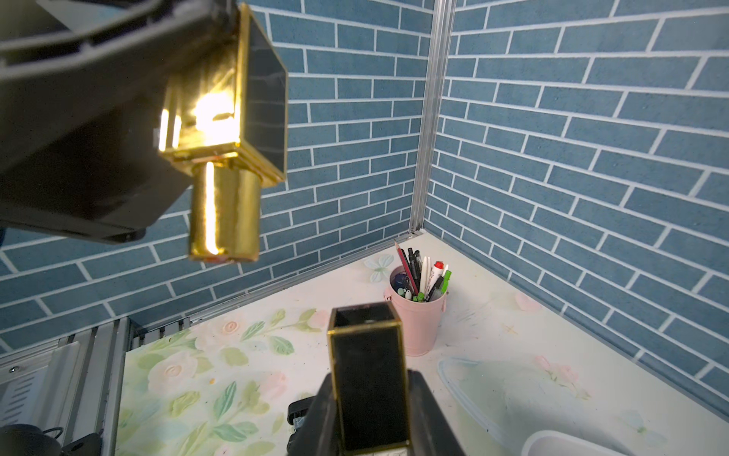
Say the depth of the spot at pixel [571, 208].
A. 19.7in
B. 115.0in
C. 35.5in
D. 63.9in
A. 19.7in
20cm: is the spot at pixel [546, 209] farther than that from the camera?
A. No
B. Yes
B. Yes
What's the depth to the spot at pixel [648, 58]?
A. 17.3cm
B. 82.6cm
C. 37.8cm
C. 37.8cm
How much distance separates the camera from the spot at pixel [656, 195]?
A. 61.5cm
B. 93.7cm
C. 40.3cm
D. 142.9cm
C. 40.3cm
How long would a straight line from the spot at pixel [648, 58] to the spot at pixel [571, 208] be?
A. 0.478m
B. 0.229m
B. 0.229m
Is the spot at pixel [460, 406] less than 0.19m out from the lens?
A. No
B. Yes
A. No
